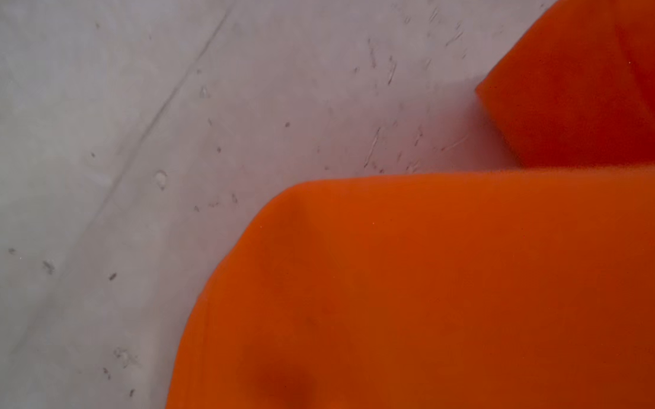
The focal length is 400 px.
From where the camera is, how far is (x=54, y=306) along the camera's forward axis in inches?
4.36

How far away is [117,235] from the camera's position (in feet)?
0.400

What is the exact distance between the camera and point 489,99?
19.0cm

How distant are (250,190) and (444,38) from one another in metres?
0.115

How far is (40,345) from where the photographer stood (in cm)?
10.7

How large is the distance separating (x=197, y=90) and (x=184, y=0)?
0.103ft

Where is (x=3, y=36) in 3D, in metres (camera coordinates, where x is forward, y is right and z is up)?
(0.123, -0.099, 0.047)

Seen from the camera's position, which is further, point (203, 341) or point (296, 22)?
point (296, 22)

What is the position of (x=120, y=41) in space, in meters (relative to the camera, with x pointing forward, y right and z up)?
(0.136, -0.069, 0.050)

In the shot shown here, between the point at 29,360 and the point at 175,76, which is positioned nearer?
the point at 29,360

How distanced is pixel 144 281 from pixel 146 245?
11 mm

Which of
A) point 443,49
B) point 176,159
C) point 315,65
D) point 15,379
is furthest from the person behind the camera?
point 443,49

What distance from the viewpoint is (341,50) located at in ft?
0.559

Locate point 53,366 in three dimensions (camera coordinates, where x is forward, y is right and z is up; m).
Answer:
(0.107, -0.080, -0.044)

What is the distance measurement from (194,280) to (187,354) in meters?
0.022

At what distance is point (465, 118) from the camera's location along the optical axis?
189 millimetres

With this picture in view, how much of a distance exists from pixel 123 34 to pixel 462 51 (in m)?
0.143

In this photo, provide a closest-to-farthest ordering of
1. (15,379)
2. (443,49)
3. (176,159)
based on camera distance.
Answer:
(15,379) → (176,159) → (443,49)

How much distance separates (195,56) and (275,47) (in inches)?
1.21

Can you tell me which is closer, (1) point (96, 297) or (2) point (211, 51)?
(1) point (96, 297)

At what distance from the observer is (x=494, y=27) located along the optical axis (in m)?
0.209

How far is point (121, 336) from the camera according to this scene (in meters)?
0.116

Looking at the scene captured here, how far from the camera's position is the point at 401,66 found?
0.181 meters
